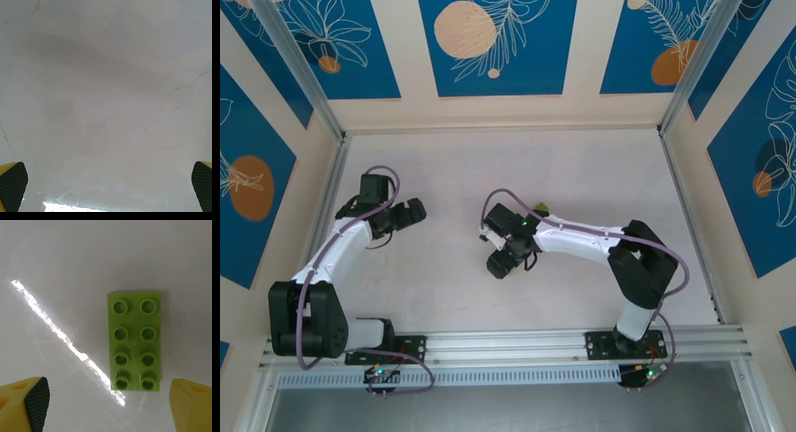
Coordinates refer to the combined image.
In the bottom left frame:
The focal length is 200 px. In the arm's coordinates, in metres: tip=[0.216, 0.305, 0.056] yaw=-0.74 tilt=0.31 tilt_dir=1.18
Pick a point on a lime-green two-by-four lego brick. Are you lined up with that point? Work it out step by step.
Lime-green two-by-four lego brick: pixel (134, 342)
Where the gripper would land: (113, 361)
Offset right in the image: about 0.013 m
Offset up in the image: about 0.013 m
Image right, in the arm's axes = (cos(yaw), sin(yaw)) = (cos(-0.74), sin(-0.74)) = (0.738, -0.674)
Image up, in the arm's axes = (-sin(yaw), cos(yaw)) = (0.674, 0.738)
Move = offset right * image right + offset up * image up = 0.013 * (0.738, -0.674) + 0.013 * (0.674, 0.738) = (0.018, 0.001) m
Target = tip + move = (0.216, 0.305) + (0.018, 0.001) = (0.234, 0.306) m
Distance to move = sqrt(0.018^2 + 0.001^2) = 0.018 m
Lined up (within 0.02 m)? 0.018 < 0.02, so yes
